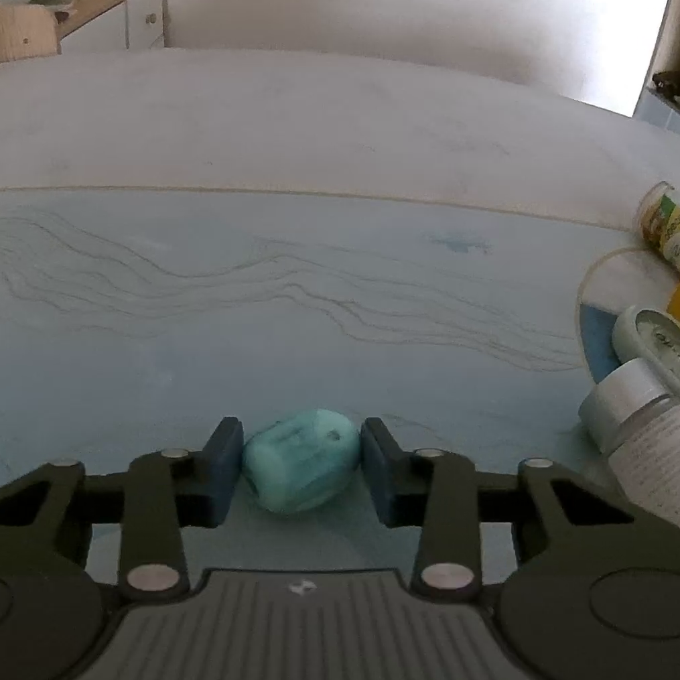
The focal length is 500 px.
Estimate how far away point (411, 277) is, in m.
0.240
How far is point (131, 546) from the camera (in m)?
0.066
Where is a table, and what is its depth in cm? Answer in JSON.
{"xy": [307, 132], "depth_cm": 34.6}
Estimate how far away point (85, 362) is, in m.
0.188
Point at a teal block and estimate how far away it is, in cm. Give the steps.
Location: (303, 468)
Edges: (288, 416), (322, 505)
Span in pixels = sqrt((322 - 288)^2 + (505 - 416)^2) = 95 px
Real span: about 2.7 cm
Depth = focal length * real span / span in pixels = 500 * 2.7 / 95 = 14.2 cm
